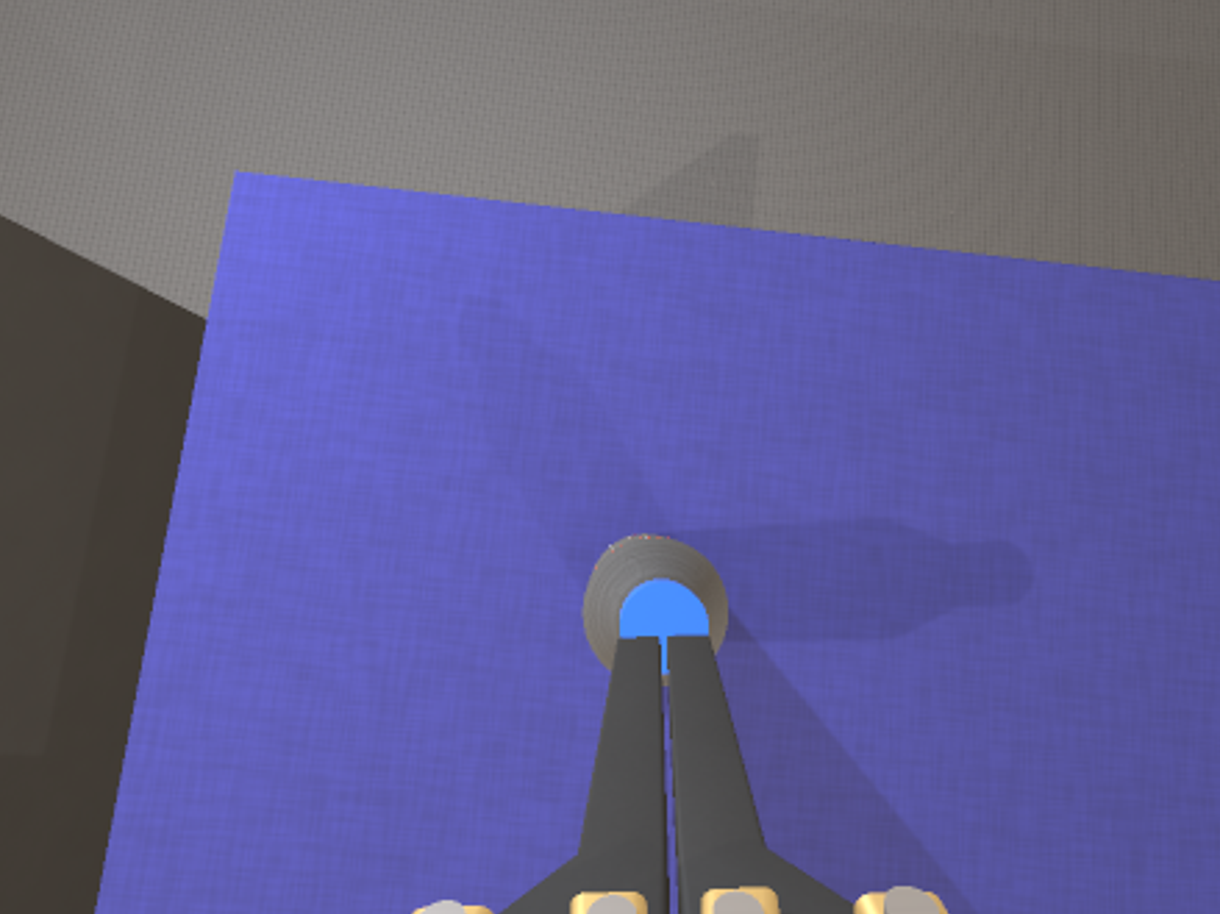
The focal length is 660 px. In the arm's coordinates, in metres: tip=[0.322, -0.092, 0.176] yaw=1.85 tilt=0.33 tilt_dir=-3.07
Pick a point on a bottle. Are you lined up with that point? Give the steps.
Bottle: at (654, 598)
Going straight down, the gripper lands at: (639, 607)
Gap right in the image ≈ 0.005 m
Gap up in the image ≈ 0.003 m
Image right, in the arm's axes = (cos(yaw), sin(yaw)) = (cos(1.85), sin(1.85)) = (-0.276, 0.961)
Image up, in the arm's axes = (-sin(yaw), cos(yaw)) = (-0.961, -0.276)
Move = gap right × image right + gap up × image up = 0.005 × (-0.276, 0.961) + 0.003 × (-0.961, -0.276) = (-0.004, 0.004) m
New position = tip + move = (0.322, -0.092) + (-0.004, 0.004) = (0.318, -0.088) m
Length of the move = √((-0.004)² + 0.004²) = 0.006 m
Lined up (within 0.02 m)? 0.006 < 0.02, so yes
